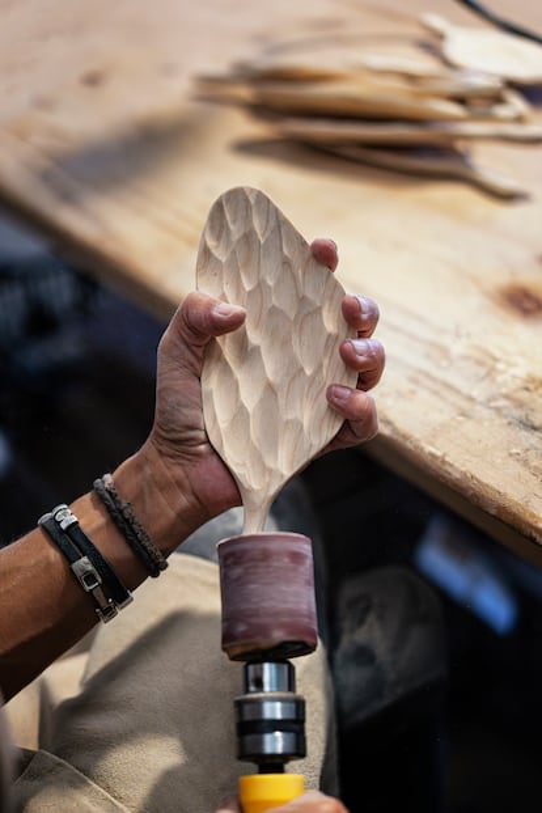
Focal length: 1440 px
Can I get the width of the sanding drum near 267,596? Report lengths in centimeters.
5.0
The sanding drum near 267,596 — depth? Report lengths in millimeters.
774
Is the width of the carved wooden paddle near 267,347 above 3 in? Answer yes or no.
Yes
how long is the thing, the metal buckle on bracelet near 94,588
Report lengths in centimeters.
4.2
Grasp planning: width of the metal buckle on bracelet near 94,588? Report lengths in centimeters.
1.1
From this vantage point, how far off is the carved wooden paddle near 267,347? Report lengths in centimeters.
90.3
